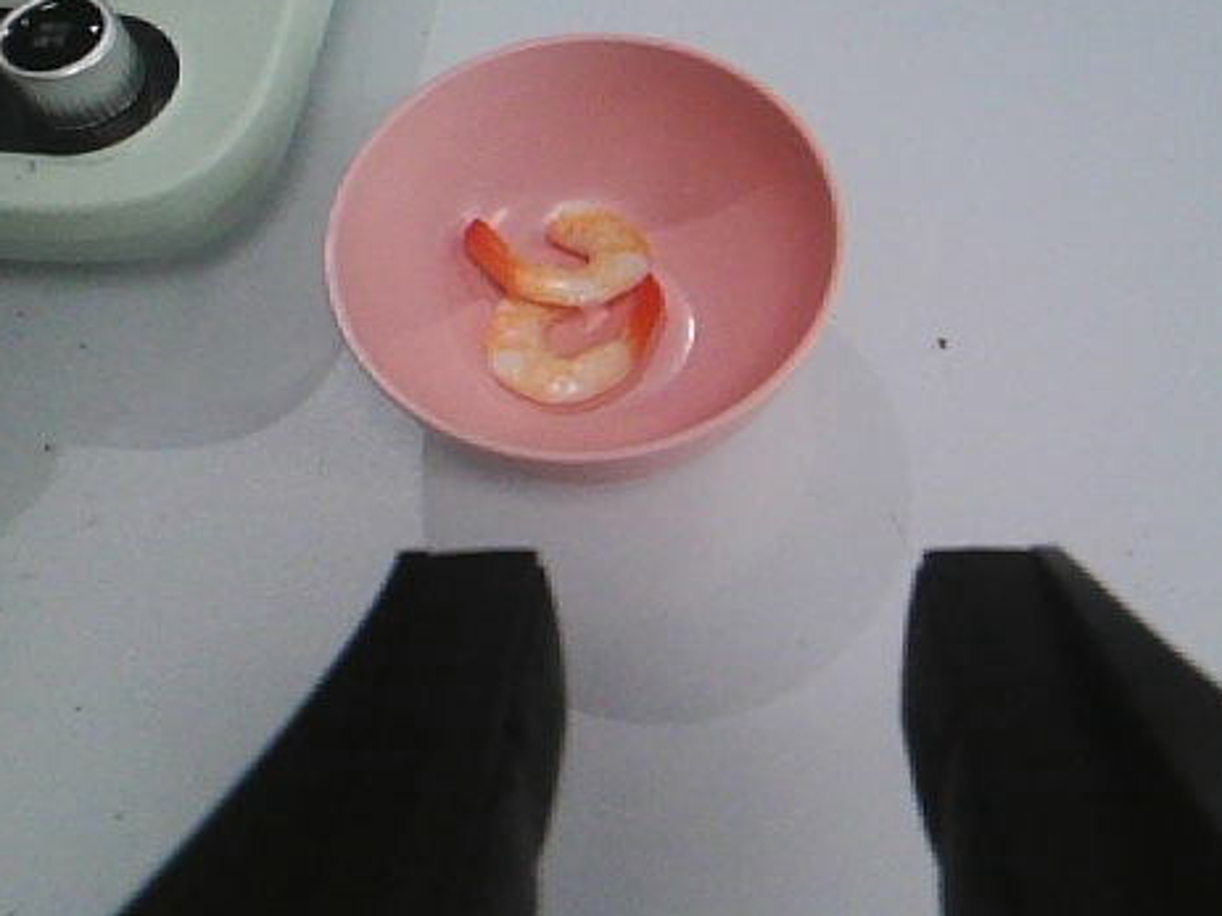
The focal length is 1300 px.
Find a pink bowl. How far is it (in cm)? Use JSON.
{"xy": [642, 128], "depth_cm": 38.3}
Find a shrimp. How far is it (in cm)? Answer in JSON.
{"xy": [595, 233], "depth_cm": 38.4}
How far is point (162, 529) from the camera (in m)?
0.357
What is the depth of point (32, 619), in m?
0.344
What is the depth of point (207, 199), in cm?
35.5
